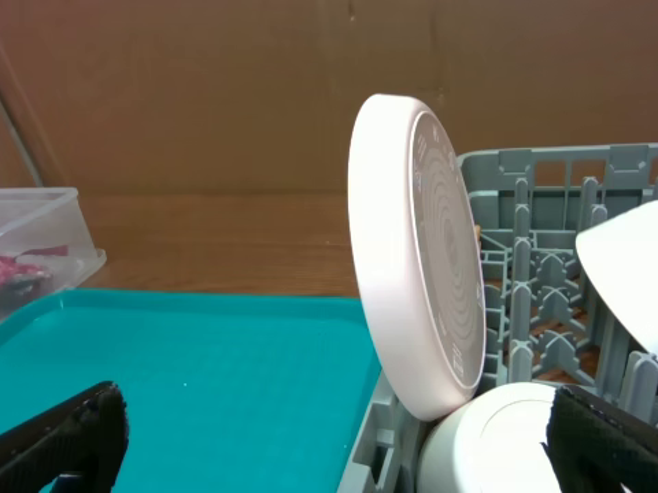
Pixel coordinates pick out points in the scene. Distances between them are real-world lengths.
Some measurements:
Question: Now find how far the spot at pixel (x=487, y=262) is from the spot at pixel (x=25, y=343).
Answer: about 46.9 cm

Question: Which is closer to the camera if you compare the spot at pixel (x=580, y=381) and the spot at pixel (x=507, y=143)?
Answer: the spot at pixel (x=580, y=381)

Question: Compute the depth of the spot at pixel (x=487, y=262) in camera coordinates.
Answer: about 41.5 cm

